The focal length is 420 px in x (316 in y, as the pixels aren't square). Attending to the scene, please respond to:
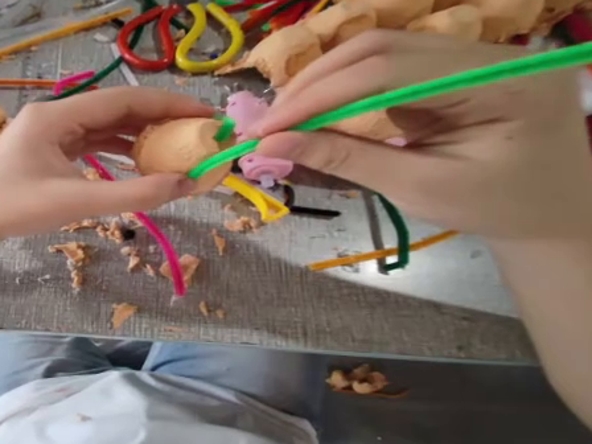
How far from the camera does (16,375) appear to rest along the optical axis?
0.418m

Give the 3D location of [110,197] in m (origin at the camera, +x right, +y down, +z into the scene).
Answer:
(-0.075, -0.015, 0.170)

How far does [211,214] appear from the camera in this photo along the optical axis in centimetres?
31.1

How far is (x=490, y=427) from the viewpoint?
134.5 cm

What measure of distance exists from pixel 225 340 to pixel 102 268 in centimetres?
10.0

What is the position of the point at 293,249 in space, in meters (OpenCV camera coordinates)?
(-0.003, 0.025, 0.320)

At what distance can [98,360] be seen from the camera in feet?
1.638

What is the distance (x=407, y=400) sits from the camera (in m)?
1.258

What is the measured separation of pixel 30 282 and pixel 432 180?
0.228 m

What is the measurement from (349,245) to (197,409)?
264mm

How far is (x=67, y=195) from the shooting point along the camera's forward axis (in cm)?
16.6

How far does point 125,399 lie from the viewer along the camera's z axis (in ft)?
1.234

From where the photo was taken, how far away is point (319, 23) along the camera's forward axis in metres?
0.377

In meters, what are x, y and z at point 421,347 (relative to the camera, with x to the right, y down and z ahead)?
(0.069, 0.103, 0.315)

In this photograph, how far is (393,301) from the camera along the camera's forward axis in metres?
0.324
